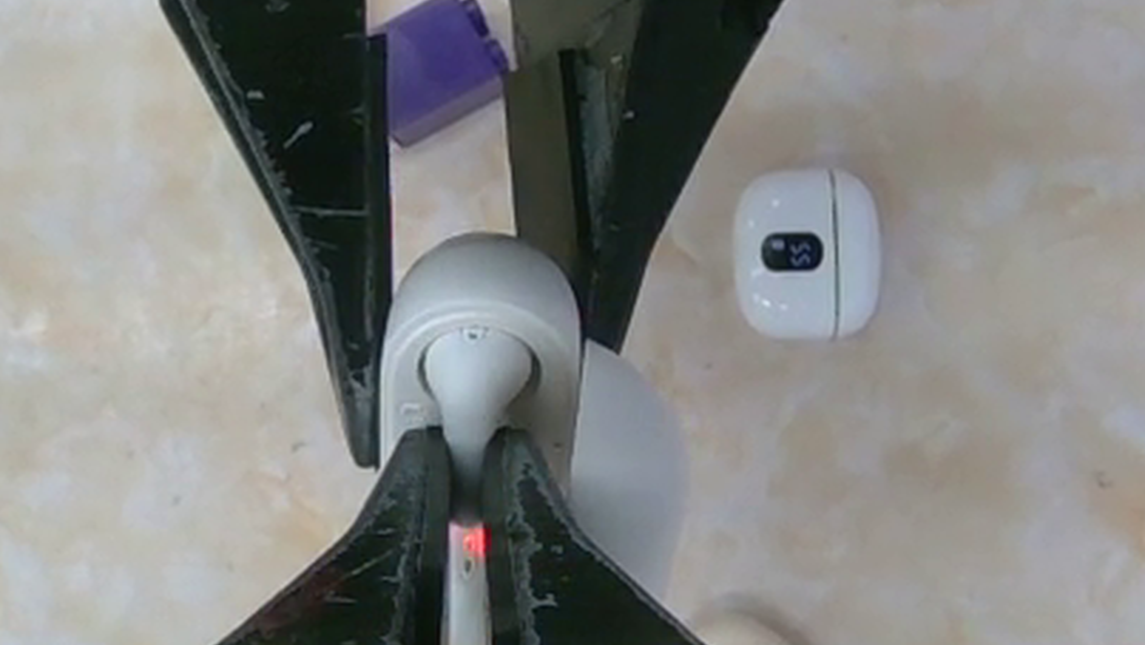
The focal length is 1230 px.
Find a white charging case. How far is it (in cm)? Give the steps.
Location: (805, 214)
Edges: (808, 171), (808, 339)
Size in pixels = 339 - 171 = 168 px
True size ≈ 5.2 cm
Distance from the camera = focal length · true size / size in pixels = 1230 · 5.2 / 168 = 38.1 cm
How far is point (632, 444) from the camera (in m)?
0.137
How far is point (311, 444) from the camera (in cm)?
41.1
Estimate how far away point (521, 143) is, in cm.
18.0
